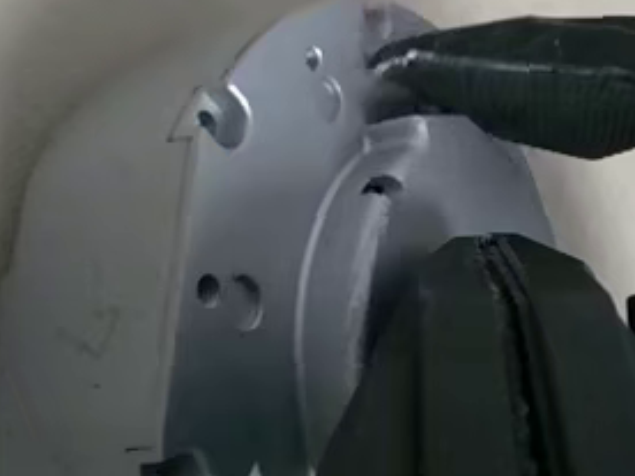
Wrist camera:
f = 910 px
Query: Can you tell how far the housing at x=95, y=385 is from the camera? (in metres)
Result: Maybe 0.088 m.
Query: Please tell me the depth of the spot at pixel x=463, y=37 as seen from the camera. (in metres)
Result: 0.123 m.
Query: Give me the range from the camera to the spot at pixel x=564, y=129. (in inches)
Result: Approximately 5.2 in.
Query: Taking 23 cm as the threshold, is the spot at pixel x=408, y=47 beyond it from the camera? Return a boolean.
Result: false
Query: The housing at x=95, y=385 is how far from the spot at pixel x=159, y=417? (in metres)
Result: roughly 0.009 m
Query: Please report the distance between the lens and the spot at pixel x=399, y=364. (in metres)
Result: I'd say 0.073 m.
